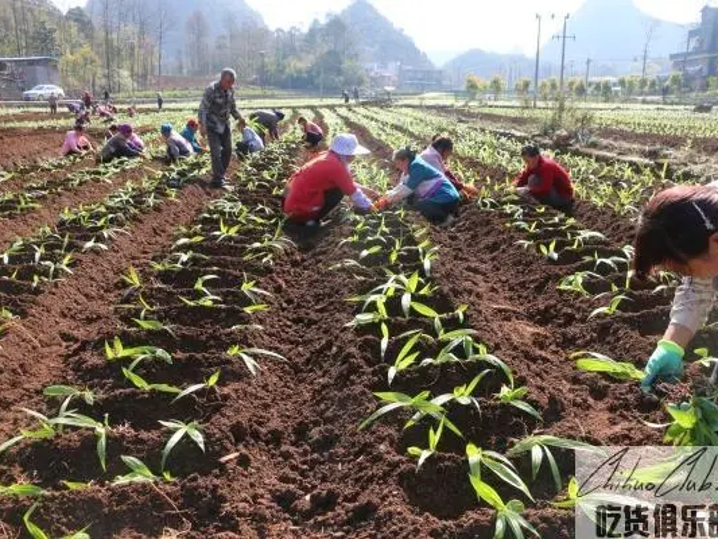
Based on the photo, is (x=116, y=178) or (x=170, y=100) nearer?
(x=116, y=178)

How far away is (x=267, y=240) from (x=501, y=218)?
280cm

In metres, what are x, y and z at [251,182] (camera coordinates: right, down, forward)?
(-1.63, -1.31, 9.72)

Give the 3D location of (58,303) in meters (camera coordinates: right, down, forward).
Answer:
(-2.31, 0.26, 4.94)

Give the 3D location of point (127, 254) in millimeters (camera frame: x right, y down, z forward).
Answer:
(-2315, -155, 6422)

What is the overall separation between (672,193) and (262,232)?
523 centimetres

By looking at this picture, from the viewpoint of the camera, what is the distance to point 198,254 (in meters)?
5.92

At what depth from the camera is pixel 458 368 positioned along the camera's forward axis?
3552mm

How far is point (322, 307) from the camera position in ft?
16.5

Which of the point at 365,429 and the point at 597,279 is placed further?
the point at 597,279

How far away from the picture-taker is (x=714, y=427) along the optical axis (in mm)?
2317

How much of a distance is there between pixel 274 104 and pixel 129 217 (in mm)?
46172

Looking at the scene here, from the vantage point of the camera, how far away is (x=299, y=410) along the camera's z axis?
12.0 ft

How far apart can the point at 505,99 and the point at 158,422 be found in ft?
264

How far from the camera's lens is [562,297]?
505 centimetres

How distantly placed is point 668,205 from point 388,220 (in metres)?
4.82

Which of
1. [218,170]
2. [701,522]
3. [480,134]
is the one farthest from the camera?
[480,134]

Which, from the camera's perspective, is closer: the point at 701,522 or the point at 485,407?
the point at 701,522

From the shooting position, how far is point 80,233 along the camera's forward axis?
6466 millimetres

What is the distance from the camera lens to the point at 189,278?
17.6ft

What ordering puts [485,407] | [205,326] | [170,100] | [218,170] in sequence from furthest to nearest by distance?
[170,100] → [218,170] → [205,326] → [485,407]

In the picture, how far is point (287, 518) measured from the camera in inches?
109

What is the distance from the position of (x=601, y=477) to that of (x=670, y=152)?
40.7 feet
